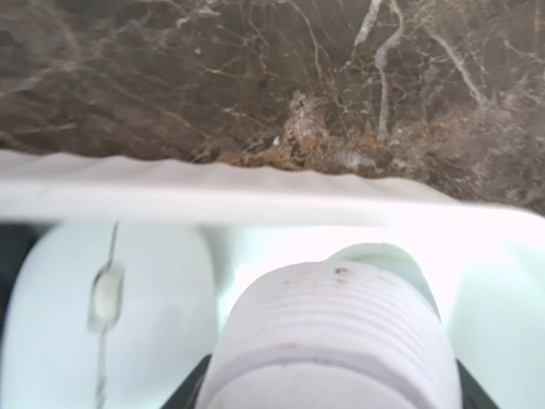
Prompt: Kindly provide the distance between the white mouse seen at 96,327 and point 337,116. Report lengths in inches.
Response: 3.9 in.

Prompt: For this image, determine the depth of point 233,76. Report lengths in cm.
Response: 11.7 cm.

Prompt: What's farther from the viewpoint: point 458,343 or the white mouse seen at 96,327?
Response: Point 458,343.

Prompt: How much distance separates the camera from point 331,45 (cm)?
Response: 11.3 cm.

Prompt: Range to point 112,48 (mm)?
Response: 113 mm.

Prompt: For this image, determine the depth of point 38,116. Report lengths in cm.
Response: 12.0 cm.

